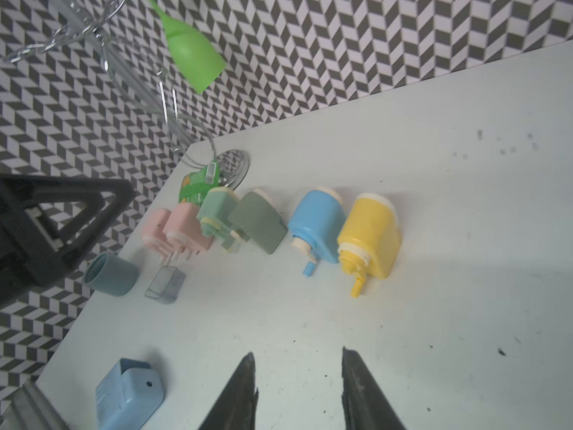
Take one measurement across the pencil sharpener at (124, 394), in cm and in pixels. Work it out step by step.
True span ≈ 9.0 cm
Edges: (95, 394), (164, 394)
Span in the image = 164 - 95 = 69 px
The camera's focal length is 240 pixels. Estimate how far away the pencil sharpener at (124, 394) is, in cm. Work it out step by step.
Distance from the camera = focal length * true span / span in the image = 240 * 9.0 / 69 = 31.3 cm
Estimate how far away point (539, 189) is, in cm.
26.6
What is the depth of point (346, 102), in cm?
50.7
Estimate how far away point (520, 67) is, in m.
0.37
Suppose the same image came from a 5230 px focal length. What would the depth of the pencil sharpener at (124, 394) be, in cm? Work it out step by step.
Distance from the camera = focal length * true span / span in the image = 5230 * 9.0 / 69 = 682.2 cm
